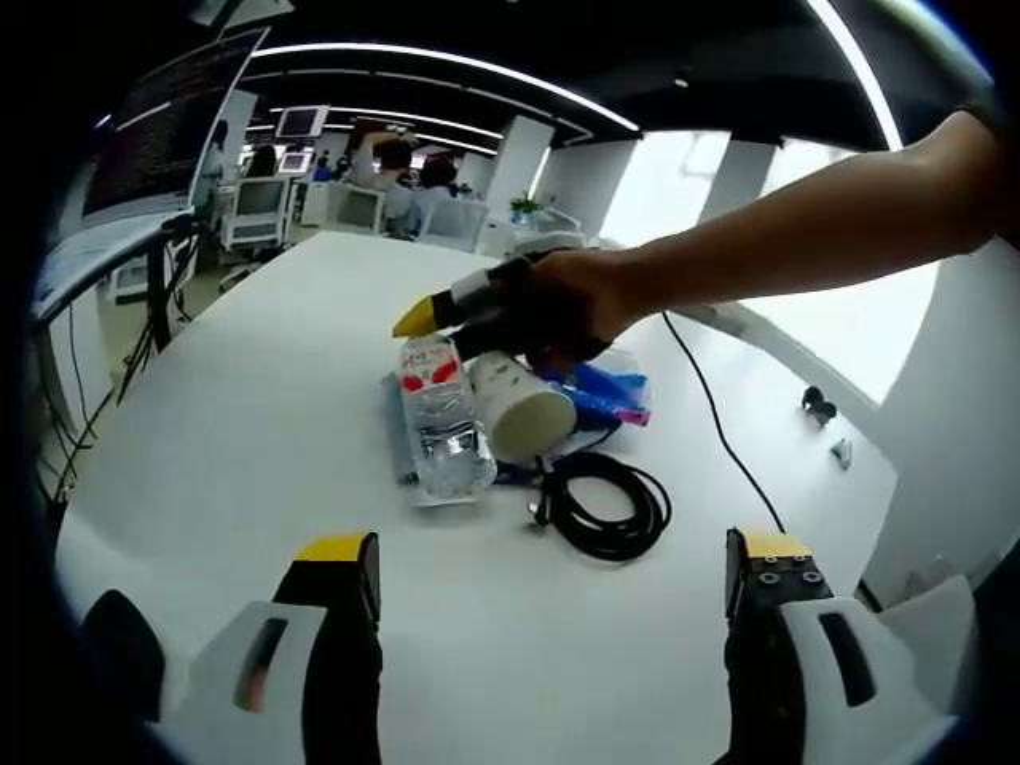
the paper cup at (526, 415) span across - 0.06 meters
Euclidean distance the paper cup at (526, 415) to the small bottle at (455, 462) - 0.06 meters
max dimension of the paper cup at (526, 415) - 0.09 meters
